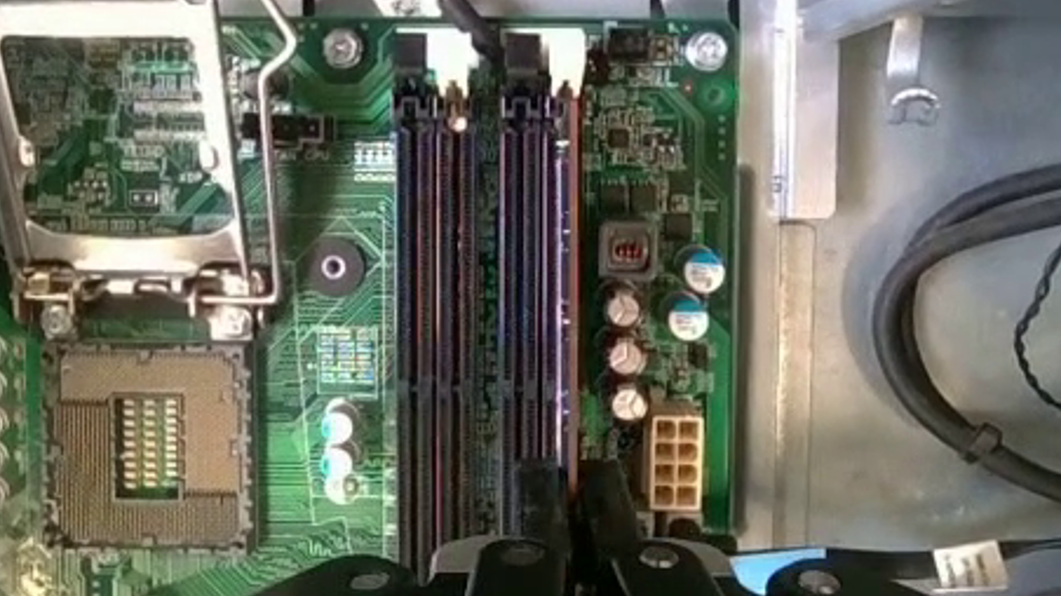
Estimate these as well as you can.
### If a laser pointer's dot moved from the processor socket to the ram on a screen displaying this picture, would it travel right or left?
Right.

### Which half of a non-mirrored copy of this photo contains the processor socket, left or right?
Left.

